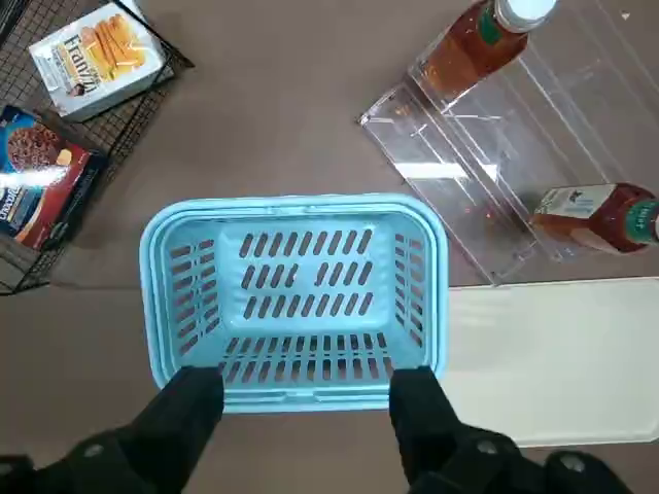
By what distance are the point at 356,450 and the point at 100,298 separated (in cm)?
46.5

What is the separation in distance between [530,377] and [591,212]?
1.084ft

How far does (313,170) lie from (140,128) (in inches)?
10.06

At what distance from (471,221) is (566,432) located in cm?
37.5

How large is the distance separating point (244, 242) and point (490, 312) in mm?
385

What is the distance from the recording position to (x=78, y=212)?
1.852 ft

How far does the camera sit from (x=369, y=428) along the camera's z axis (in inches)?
24.81

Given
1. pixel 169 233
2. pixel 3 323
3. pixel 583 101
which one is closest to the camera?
pixel 169 233

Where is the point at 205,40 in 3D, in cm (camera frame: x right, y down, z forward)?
(-17.8, -29.5, 55.2)

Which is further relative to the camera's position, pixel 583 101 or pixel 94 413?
pixel 94 413

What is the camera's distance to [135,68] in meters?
0.508

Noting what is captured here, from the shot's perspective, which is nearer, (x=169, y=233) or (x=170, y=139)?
(x=169, y=233)

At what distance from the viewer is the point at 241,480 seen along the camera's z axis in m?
0.642

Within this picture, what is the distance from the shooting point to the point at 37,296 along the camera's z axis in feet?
1.980

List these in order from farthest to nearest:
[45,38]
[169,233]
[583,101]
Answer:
[583,101] → [45,38] → [169,233]

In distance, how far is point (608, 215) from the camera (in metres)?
0.374

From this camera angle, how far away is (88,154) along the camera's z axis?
0.516 meters

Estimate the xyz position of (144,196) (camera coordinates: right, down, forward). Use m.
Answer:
(-0.276, -0.081, 0.583)

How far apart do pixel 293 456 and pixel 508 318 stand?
402 millimetres

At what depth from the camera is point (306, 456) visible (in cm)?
63.7

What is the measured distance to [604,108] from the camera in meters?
0.564

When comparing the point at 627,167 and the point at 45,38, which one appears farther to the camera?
the point at 627,167

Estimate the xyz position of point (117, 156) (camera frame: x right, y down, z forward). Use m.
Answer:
(-0.311, -0.137, 0.573)
